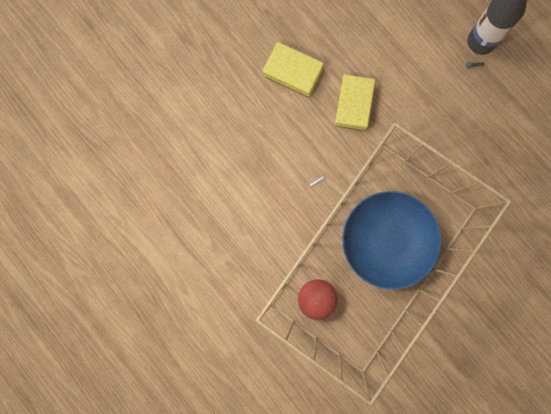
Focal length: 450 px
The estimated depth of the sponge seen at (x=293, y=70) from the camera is 0.907 metres.
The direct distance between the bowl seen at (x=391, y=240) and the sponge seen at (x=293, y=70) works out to 0.392 metres.
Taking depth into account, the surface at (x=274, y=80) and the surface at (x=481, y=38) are 0.415 metres apart.
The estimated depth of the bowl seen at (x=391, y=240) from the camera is 0.893 metres.
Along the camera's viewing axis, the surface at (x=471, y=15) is 0.909 metres out.
